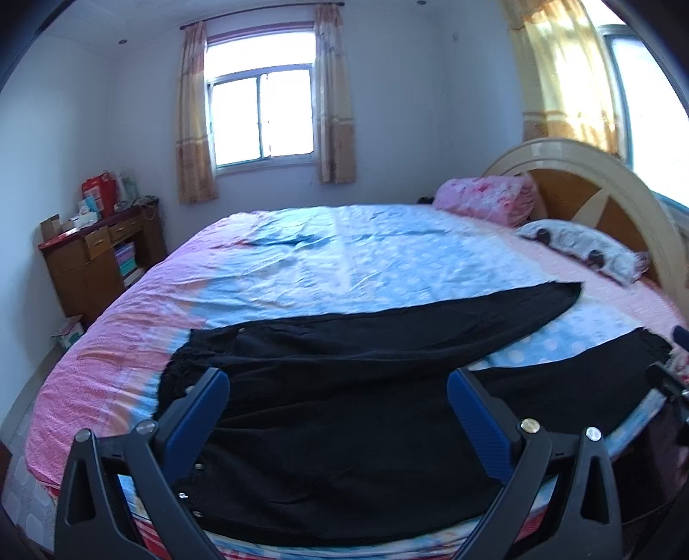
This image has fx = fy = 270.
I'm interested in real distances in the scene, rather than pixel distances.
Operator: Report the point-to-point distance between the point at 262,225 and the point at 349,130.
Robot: 1.48 m
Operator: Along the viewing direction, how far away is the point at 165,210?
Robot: 2.08 m
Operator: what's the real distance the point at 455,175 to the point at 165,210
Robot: 2.80 m
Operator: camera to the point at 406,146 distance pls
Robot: 2.15 m
